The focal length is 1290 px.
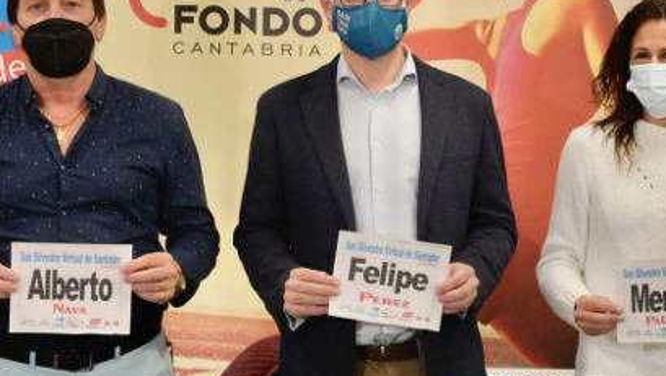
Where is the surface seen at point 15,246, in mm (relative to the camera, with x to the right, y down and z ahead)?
(-630, 118, 2576)

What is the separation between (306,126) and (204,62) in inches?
65.4

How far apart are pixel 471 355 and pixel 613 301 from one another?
338 millimetres

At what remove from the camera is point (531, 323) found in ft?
14.7

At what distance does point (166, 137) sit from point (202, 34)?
173 cm

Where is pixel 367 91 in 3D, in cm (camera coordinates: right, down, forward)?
(8, -22, 301)

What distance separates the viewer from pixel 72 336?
8.98ft

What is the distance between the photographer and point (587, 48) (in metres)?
4.54

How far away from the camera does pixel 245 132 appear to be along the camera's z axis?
179 inches

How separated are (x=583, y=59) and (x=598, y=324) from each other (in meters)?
1.95

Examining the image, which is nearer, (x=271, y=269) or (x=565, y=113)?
(x=271, y=269)

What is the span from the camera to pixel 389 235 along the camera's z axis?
2835mm

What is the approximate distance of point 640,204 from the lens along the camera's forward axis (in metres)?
2.89

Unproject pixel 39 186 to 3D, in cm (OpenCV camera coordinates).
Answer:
(-62, 0, 276)

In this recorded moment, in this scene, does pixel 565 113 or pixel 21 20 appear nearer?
pixel 21 20

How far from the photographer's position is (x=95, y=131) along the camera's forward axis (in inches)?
111

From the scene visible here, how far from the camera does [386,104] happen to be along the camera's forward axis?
3.00m

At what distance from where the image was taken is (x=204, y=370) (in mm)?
4499

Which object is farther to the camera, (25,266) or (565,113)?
(565,113)

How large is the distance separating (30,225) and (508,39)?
2276 millimetres

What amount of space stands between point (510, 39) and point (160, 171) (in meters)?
2.03
